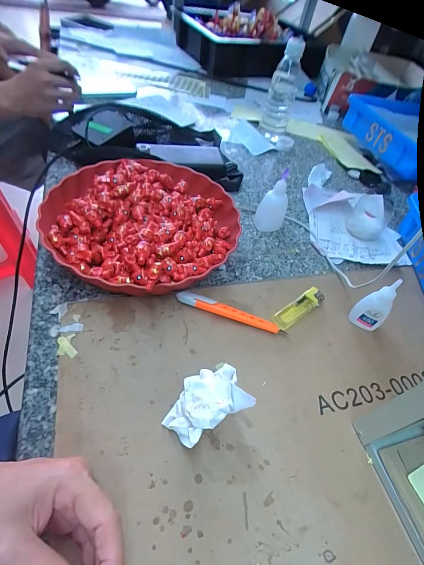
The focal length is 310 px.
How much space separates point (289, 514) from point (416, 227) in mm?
439

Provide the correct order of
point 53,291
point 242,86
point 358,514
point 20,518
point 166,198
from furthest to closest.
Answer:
point 242,86 > point 166,198 > point 53,291 > point 358,514 > point 20,518

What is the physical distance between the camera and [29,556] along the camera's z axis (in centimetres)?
17.5

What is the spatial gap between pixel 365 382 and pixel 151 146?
1.618ft

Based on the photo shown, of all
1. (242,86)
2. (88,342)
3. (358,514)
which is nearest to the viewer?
(358,514)

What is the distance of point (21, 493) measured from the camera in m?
0.19

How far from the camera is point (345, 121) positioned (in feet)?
2.30

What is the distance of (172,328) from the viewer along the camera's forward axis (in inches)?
13.58

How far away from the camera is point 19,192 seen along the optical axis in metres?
1.31

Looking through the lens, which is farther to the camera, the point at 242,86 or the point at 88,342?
the point at 242,86

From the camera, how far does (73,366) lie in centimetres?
30.4

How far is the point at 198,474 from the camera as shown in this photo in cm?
26.1

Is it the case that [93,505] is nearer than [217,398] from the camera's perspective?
Yes

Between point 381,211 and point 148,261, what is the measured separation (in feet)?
1.40

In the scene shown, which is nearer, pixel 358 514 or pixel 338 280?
pixel 358 514

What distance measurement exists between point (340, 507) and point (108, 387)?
0.746 feet

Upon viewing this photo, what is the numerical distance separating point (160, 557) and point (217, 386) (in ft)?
0.41

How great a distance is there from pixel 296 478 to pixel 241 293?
0.20 m

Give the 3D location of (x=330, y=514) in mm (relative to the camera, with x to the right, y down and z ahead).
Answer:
(97, 191, 256)

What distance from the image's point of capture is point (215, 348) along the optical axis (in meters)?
0.34

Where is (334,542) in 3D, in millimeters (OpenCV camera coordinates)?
(97, 205, 244)

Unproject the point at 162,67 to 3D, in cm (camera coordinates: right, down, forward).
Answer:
(-14.9, -64.6, 93.3)

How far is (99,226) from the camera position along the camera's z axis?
380mm
